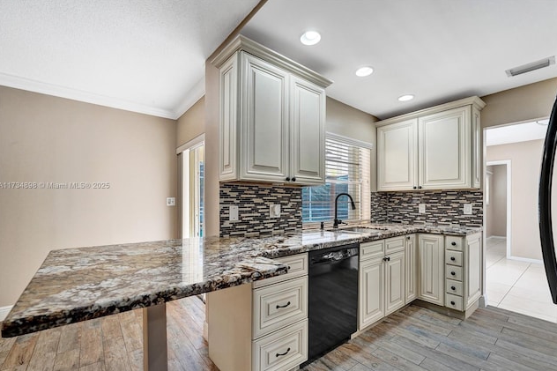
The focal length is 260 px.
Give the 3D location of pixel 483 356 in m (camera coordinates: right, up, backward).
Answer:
(1.60, -1.34, -2.00)

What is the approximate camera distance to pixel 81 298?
829mm

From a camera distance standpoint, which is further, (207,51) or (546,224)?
(207,51)

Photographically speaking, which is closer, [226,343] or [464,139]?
[226,343]

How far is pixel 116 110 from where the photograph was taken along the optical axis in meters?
3.28

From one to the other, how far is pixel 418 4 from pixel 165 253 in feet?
7.23

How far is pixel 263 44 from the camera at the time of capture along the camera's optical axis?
2062 mm

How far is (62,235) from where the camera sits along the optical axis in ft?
9.42

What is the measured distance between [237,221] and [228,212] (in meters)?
0.11

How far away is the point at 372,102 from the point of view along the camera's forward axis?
3.26 m

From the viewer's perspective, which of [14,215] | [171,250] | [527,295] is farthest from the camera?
[527,295]

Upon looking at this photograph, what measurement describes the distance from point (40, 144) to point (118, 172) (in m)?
0.78

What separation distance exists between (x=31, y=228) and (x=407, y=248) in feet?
13.3

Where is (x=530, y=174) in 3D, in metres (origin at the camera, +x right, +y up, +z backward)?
(5.10, 0.23, -5.17)

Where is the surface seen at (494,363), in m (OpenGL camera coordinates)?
(1.62, -1.34, -1.91)

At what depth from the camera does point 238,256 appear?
140 centimetres

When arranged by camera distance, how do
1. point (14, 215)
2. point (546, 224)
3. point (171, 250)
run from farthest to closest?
point (14, 215)
point (171, 250)
point (546, 224)

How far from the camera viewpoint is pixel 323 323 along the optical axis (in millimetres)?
1939

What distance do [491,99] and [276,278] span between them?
10.7 feet

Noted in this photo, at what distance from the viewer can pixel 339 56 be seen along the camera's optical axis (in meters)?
2.23

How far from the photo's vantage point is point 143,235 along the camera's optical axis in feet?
11.3

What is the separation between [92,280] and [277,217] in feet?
5.32

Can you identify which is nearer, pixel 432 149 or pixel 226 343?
pixel 226 343
